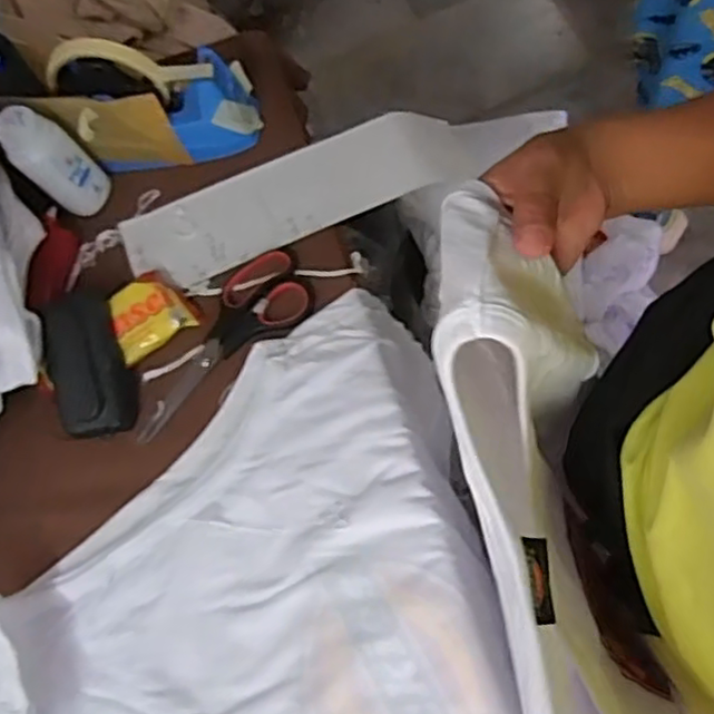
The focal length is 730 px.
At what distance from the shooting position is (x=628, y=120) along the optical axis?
384mm

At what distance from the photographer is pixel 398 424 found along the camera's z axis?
56.1 centimetres

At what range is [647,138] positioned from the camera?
381 millimetres

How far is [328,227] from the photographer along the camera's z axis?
636mm

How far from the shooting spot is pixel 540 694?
0.949ft

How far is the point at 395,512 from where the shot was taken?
0.54 meters

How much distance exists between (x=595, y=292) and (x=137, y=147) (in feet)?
1.67

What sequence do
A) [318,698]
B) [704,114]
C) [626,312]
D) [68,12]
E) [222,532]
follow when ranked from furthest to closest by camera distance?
[626,312]
[68,12]
[222,532]
[318,698]
[704,114]

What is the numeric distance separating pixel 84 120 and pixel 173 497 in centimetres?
31.2

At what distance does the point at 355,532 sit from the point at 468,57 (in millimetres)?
1360

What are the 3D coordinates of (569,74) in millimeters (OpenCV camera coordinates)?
(479, -630, 1590)

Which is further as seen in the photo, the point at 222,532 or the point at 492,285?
the point at 222,532

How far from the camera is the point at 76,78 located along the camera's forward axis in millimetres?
633

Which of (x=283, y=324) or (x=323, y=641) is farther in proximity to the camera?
(x=283, y=324)

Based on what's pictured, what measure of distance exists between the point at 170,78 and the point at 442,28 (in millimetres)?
1155

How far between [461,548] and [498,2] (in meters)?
1.48

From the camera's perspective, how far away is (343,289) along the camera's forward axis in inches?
24.21

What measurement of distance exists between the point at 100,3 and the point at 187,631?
0.59 metres

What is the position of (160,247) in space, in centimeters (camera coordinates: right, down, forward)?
(-15.9, -9.1, 65.7)

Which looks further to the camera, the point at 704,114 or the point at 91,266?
the point at 91,266

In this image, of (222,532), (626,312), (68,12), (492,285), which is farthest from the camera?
(626,312)

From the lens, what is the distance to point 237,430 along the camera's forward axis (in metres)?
0.58

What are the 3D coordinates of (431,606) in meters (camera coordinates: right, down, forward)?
(0.055, 0.177, 0.507)
